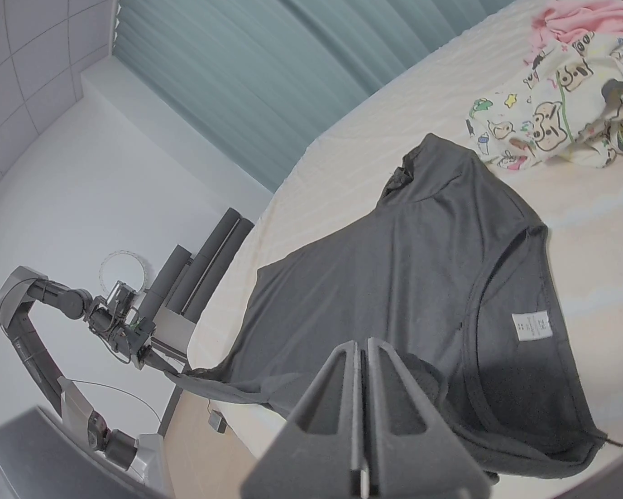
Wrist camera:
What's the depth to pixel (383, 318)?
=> 0.251 m
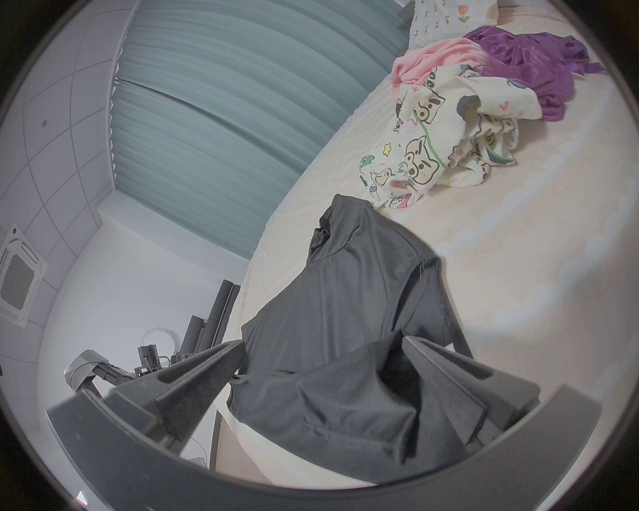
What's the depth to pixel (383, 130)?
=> 0.367 m
